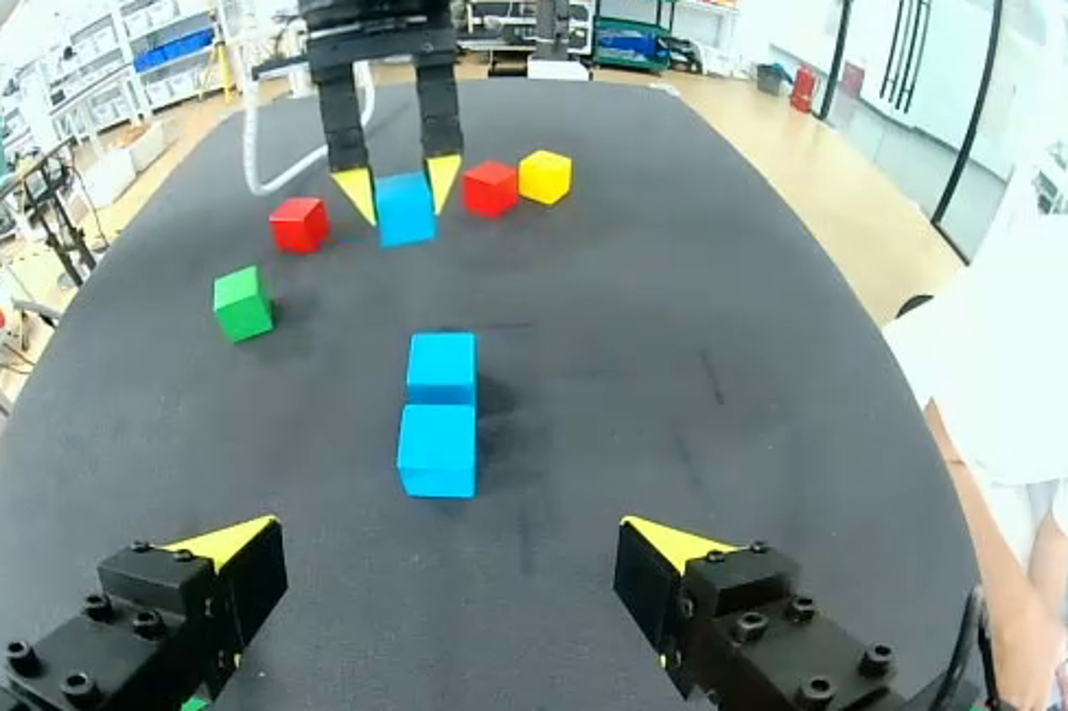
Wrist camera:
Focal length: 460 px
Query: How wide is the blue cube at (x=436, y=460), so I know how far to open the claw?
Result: 3.0 centimetres
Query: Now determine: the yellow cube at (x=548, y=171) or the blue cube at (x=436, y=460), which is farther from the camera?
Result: The yellow cube
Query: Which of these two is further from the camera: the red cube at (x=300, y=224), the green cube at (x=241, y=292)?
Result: The red cube
